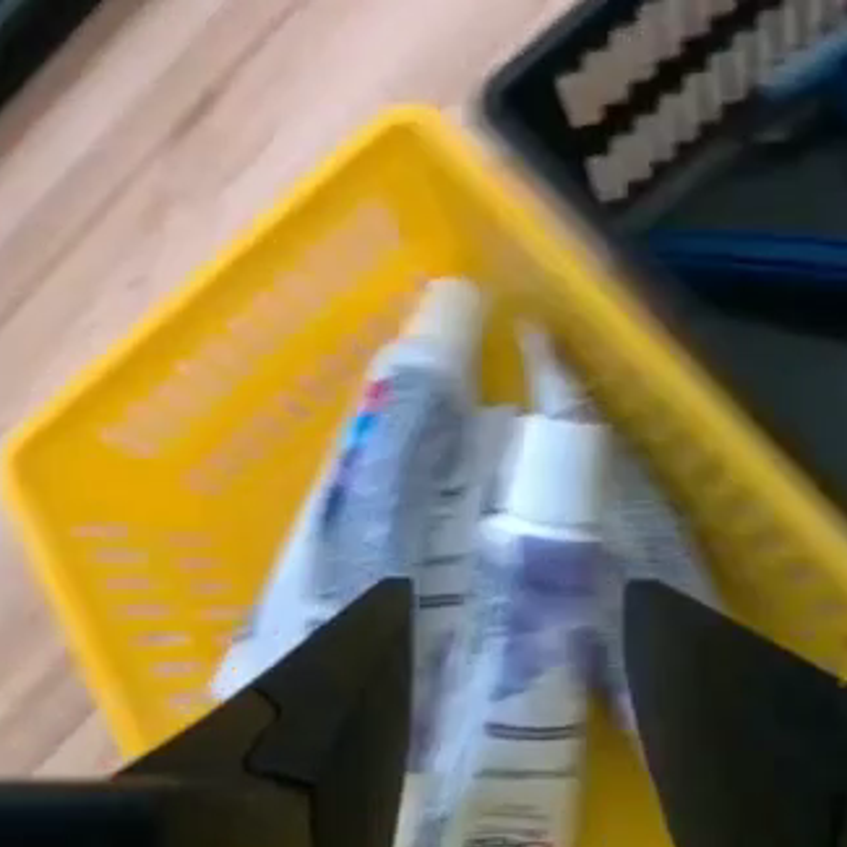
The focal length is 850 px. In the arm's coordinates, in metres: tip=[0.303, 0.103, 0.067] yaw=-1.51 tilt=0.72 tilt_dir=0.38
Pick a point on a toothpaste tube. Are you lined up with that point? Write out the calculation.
Toothpaste tube: at (491, 652)
Where the gripper would land if lowered straight down: (568, 659)
Offset right in the picture ≈ -0.013 m
Offset up in the picture ≈ 0.001 m
Picture right, in the arm's axes = (cos(yaw), sin(yaw)) = (cos(-1.51), sin(-1.51)) = (0.061, -0.998)
Picture up, in the arm's axes = (-sin(yaw), cos(yaw)) = (0.998, 0.061)
Move = offset right × picture right + offset up × picture up = -0.013 × (0.061, -0.998) + 0.001 × (0.998, 0.061) = (0.000, 0.013) m
Target = tip + move = (0.303, 0.103) + (0.000, 0.013) = (0.303, 0.116) m
Length of the move = √(0.000² + 0.013²) = 0.013 m
Lined up (within 0.02 m)? 0.013 < 0.02, so yes
